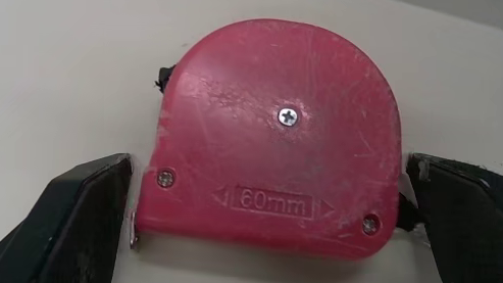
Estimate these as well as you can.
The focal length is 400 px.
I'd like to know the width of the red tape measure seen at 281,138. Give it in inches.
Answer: approx. 2.1 inches
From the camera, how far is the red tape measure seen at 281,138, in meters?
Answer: approx. 0.084 meters
